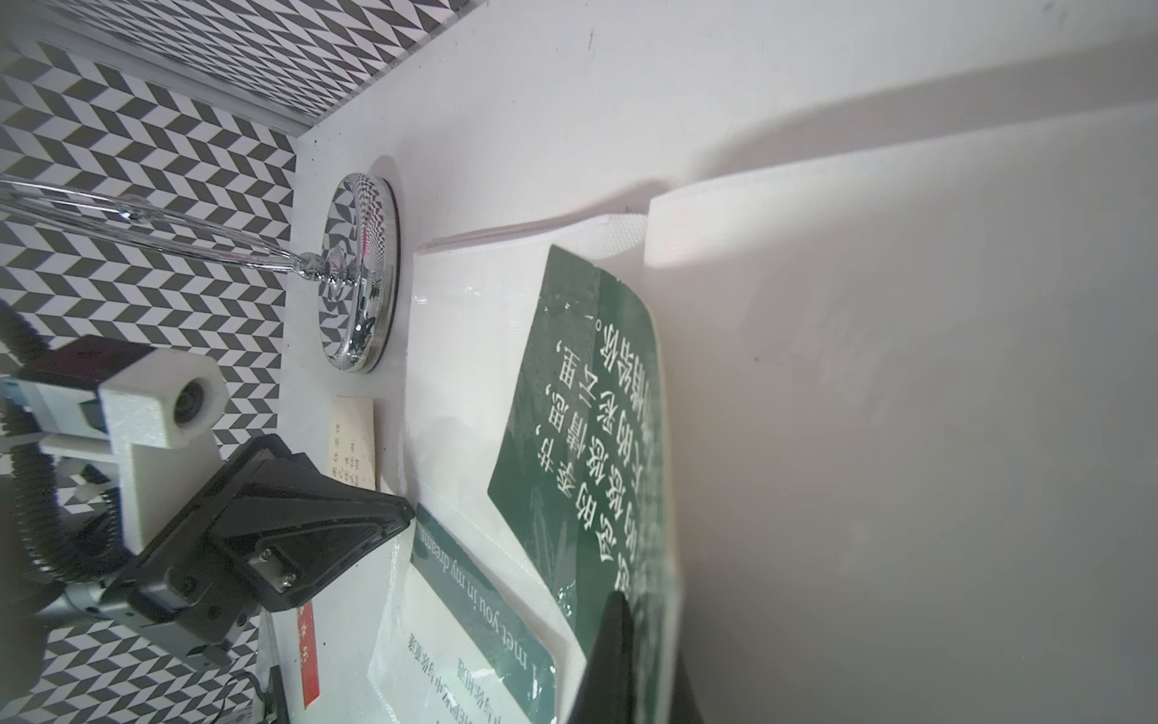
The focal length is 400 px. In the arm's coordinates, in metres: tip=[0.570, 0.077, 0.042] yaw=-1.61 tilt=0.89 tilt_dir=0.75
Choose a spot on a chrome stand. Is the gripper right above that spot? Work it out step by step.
Chrome stand: at (356, 265)
Where the gripper would land: (675, 573)
Error right in the image ~ -0.274 m
Error up in the image ~ 0.149 m
Image right, in the arm's axes = (cos(yaw), sin(yaw)) = (cos(-1.61), sin(-1.61)) = (-0.039, -0.999)
Image up, in the arm's axes = (-sin(yaw), cos(yaw)) = (0.999, -0.039)
Move = error right * image right + error up * image up = -0.274 * (-0.039, -0.999) + 0.149 * (0.999, -0.039) = (0.160, 0.268) m
Goal = tip + move = (0.570, 0.077) + (0.160, 0.268) = (0.730, 0.345) m
Distance to move = sqrt(0.160**2 + 0.268**2) = 0.312 m
Lined up (within 0.02 m)? 0.312 >= 0.02, so no
